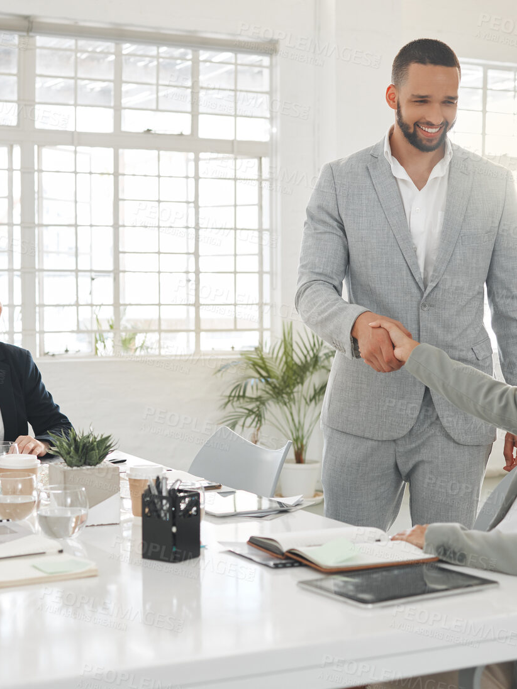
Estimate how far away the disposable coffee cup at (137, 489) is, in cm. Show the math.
Edges: (159, 465), (133, 515)
Actual span: about 13.0 cm
Span in pixels = sqrt((159 - 133)^2 + (515 - 465)^2) = 56 px
Focal length: about 920 px
Distance from the camera = focal length * actual span / span in pixels = 920 * 13.0 / 56 = 213.6 cm
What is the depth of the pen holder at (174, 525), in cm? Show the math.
Edges: (171, 488), (171, 562)
Actual span: about 13.4 cm
Span in pixels = 562 - 488 = 74 px
Distance from the camera = focal length * actual span / span in pixels = 920 * 13.4 / 74 = 166.6 cm
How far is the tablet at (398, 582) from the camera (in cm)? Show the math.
Edges: (299, 585), (496, 582)
Actual span: about 30.9 cm
Span in pixels = sqrt((496 - 299)^2 + (585 - 582)^2) = 197 px
Distance from the camera = focal length * actual span / span in pixels = 920 * 30.9 / 197 = 144.3 cm
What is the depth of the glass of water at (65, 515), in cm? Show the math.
Edges: (62, 485), (62, 538)
Actual span: about 9.9 cm
Span in pixels = 538 - 485 = 53 px
Distance from the camera = focal length * actual span / span in pixels = 920 * 9.9 / 53 = 171.8 cm
